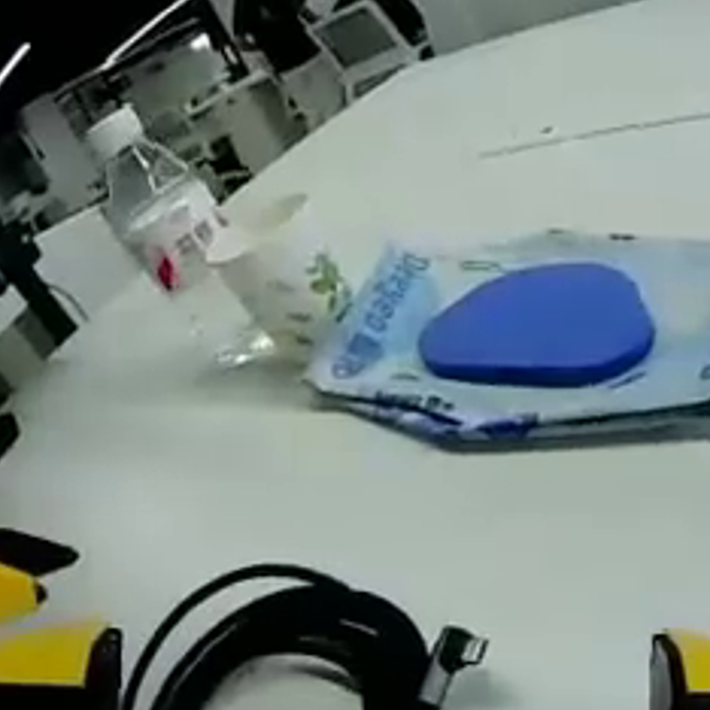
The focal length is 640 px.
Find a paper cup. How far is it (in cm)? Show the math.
Position in the image: (271, 256)
Edges: (237, 300), (333, 253)
Apparent size = √((333 - 237)² + (300 - 253)²) = 107 px
Actual size ≈ 5.7 cm
Depth = focal length × actual size / apparent size = 640 × 5.7 / 107 = 34.1 cm
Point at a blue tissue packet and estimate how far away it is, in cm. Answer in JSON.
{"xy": [702, 289], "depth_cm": 24.0}
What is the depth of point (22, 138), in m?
4.521
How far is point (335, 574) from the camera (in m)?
0.226
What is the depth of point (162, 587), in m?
0.262
